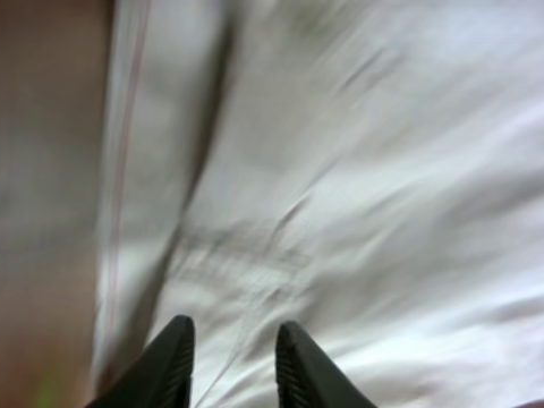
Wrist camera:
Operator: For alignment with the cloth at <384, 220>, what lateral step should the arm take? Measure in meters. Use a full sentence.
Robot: Seen from the wrist camera, the cloth at <384, 220> is offset from the fingertips by 0.077 m right.
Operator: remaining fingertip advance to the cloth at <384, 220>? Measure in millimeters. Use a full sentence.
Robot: In the pointing direction, the distance still to close between the jaws and the cloth at <384, 220> is 98 mm.
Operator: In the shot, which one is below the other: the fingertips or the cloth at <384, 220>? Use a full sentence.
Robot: The fingertips appear below the cloth at <384, 220> in the shot.
